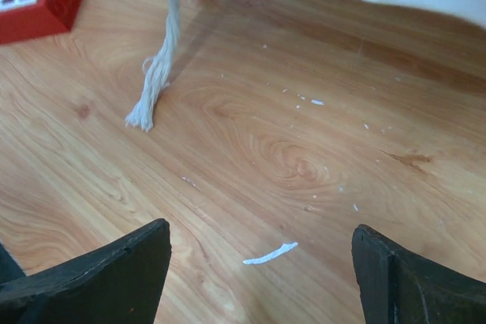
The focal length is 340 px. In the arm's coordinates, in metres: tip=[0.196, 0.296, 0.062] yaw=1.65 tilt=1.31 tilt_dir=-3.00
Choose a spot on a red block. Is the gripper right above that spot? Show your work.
Red block: at (9, 21)
Going straight down, the gripper lands at: (286, 254)
Gap right in the picture ≈ -0.264 m
Gap up in the picture ≈ 0.235 m
Picture right, in the arm's axes = (cos(yaw), sin(yaw)) = (cos(1.65), sin(1.65)) = (-0.079, 0.997)
Picture up, in the arm's axes = (-sin(yaw), cos(yaw)) = (-0.997, -0.079)
Move = gap right · picture right + gap up · picture up = -0.264 · (-0.079, 0.997) + 0.235 · (-0.997, -0.079) = (-0.213, -0.282) m
Goal = tip + move = (0.196, 0.296) + (-0.213, -0.282) = (-0.017, 0.014) m
Length of the move = √((-0.213)² + (-0.282)²) = 0.353 m
Lined up (within 0.02 m)? 0.353 ≥ 0.02, so no
